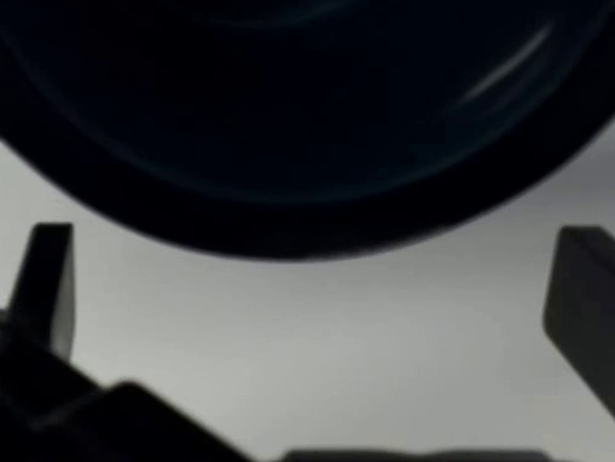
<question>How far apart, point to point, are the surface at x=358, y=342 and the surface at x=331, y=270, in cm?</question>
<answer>I'd say 2.4 centimetres.</answer>
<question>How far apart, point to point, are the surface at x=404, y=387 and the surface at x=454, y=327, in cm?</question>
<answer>I'd say 2.3 centimetres.</answer>
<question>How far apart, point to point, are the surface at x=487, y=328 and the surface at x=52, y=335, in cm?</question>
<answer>I'd say 15.1 centimetres.</answer>
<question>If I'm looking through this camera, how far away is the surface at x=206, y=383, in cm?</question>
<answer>I'd say 25.4 centimetres.</answer>
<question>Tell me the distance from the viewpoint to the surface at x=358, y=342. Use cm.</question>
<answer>25.1 centimetres from the camera.</answer>
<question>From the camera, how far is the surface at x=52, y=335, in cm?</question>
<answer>That's 12.7 centimetres.</answer>
